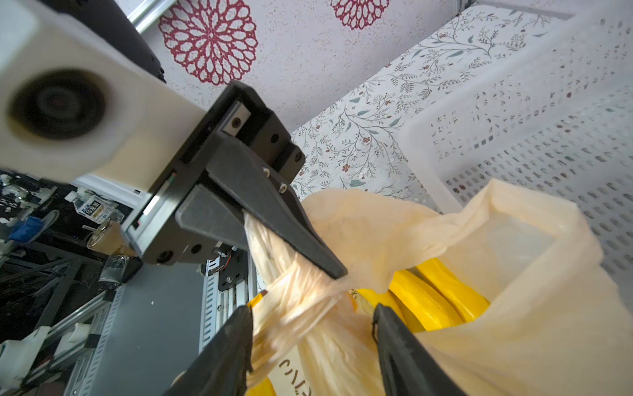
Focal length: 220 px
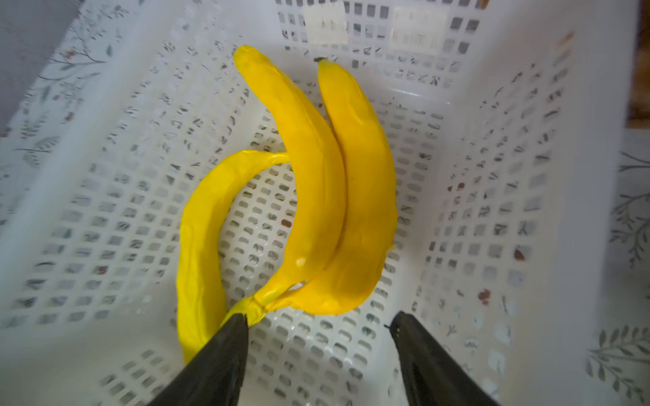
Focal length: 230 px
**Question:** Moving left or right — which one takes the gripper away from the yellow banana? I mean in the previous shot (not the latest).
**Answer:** Left

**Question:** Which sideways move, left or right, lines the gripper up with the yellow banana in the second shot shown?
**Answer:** Left

